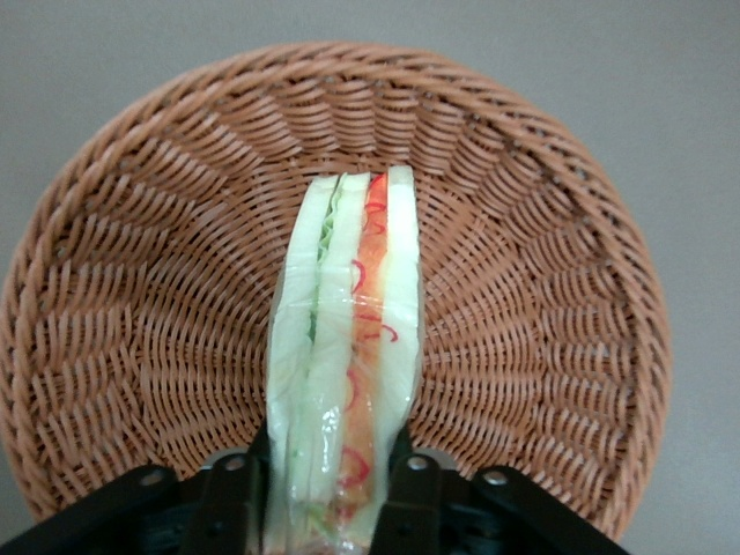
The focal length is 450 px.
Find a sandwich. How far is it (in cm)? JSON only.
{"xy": [345, 357], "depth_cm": 14.0}
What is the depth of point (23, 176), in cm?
23.1
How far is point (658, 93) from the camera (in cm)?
24.0
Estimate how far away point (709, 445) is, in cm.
26.6
